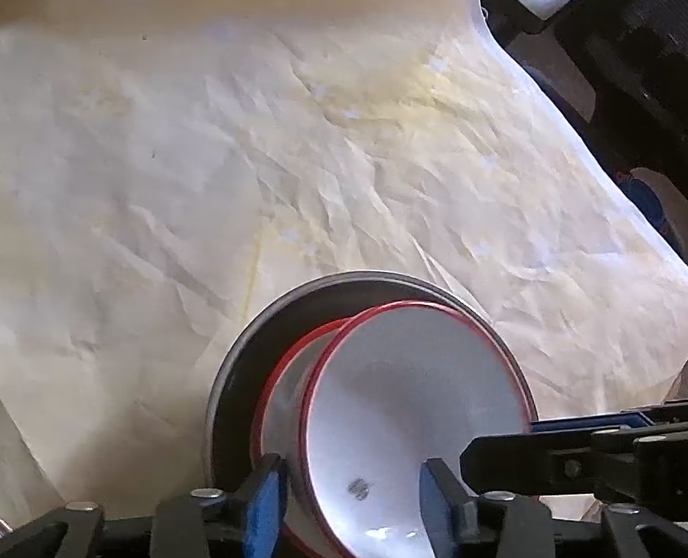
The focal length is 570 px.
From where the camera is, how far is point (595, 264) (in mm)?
315

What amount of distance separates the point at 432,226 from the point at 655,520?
21.1 centimetres

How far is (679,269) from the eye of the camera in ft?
1.08

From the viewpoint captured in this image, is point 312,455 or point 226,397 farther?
point 226,397

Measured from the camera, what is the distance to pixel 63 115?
0.23 metres

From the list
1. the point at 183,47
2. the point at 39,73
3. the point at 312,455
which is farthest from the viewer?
the point at 183,47

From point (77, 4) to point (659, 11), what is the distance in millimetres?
825

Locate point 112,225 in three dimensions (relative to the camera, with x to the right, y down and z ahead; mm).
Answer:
(-95, -23, 224)

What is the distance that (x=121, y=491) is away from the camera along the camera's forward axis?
18.9 centimetres

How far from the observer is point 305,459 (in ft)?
0.45

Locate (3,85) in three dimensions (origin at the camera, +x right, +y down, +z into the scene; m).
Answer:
(-0.160, -0.095, 0.226)

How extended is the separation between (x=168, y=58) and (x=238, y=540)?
24.2 centimetres

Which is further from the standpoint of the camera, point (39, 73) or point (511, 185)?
point (511, 185)

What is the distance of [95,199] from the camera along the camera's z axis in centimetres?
22.5

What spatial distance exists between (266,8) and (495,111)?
14.8cm

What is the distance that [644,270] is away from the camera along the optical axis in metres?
0.32

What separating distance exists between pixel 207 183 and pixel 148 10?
0.11 meters

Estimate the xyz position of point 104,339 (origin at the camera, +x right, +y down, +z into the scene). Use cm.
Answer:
(-9.3, 2.2, 20.7)

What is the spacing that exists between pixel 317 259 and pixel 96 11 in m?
0.17

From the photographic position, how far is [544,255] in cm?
30.4

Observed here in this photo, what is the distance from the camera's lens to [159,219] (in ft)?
0.76

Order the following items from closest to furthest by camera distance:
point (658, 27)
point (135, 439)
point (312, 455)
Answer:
point (312, 455) → point (135, 439) → point (658, 27)

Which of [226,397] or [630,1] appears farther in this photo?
[630,1]
